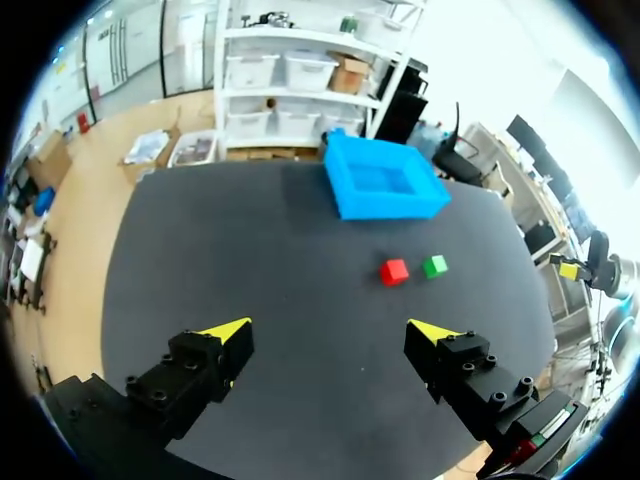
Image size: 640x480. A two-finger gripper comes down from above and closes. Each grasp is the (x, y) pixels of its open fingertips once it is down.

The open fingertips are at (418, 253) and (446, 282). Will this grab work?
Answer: Yes

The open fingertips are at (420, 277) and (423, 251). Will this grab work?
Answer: No

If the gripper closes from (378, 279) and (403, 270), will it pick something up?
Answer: Yes

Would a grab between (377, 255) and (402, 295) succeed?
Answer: Yes

